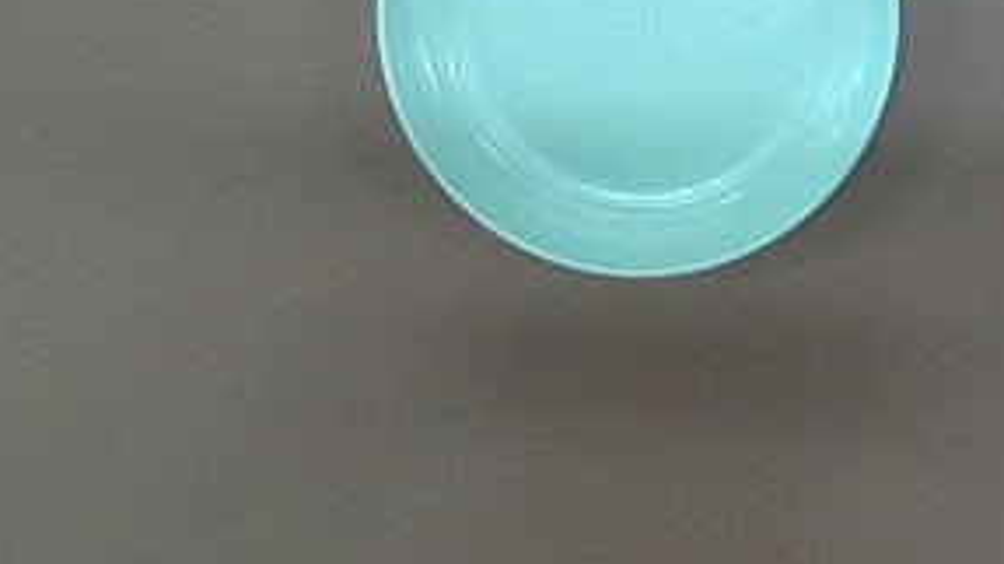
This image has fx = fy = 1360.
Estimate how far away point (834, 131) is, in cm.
52.4
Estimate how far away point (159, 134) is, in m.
0.55
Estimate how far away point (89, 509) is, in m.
0.58
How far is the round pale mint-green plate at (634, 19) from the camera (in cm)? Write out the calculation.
Actual size ≈ 19.6 cm
Edge pixels: (379, 17), (897, 17)
Apparent size = 897 - 379 = 518 px
Depth = focal length · actual size / apparent size = 1360 · 19.6 / 518 = 51.5 cm
